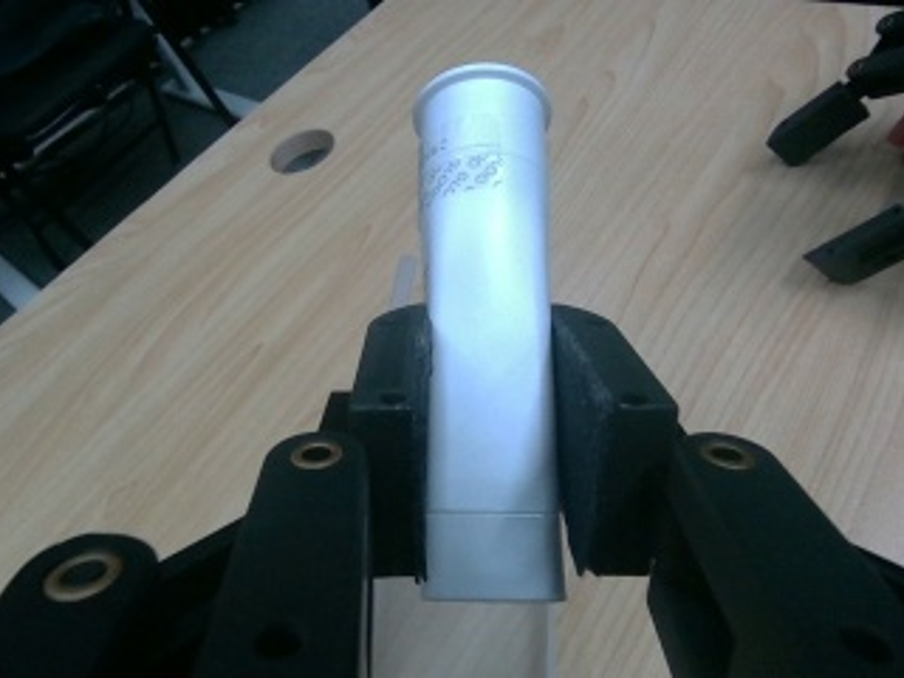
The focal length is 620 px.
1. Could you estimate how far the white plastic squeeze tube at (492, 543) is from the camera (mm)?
~90 millimeters
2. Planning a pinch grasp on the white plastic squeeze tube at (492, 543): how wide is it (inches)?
~0.7 inches
